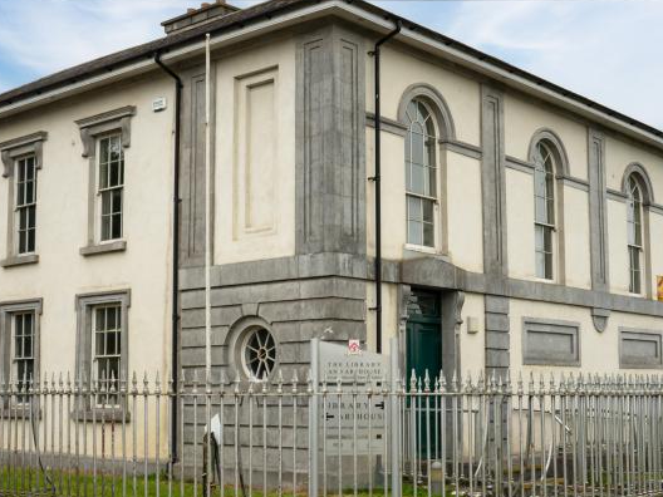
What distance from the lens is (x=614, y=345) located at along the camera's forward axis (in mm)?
21690

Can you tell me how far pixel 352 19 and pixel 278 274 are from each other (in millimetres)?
3902

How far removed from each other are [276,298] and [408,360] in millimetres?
2501

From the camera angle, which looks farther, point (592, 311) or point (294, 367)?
point (592, 311)

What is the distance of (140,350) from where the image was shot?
17.7 m

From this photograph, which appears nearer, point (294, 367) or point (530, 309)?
point (294, 367)

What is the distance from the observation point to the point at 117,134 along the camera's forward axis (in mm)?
18838

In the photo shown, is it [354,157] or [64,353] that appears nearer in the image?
[354,157]

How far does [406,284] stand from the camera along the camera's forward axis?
639 inches

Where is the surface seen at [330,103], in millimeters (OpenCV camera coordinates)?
(-10, -2125, 15350)

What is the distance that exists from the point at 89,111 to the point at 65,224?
7.07ft

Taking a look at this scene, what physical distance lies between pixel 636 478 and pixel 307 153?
647 centimetres

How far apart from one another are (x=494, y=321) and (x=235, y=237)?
16.0 ft

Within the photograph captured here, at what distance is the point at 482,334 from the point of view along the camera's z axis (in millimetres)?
17918

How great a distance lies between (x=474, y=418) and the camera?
12.0 m

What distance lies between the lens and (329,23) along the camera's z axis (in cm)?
1545

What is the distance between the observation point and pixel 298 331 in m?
15.1

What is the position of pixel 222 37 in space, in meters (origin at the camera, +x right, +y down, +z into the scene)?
(-1.68, -3.28, 16.20)

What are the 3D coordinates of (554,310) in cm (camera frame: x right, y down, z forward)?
(423, 118, 1995)

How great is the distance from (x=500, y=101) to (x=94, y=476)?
10635 mm

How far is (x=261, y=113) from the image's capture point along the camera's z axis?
16430 mm
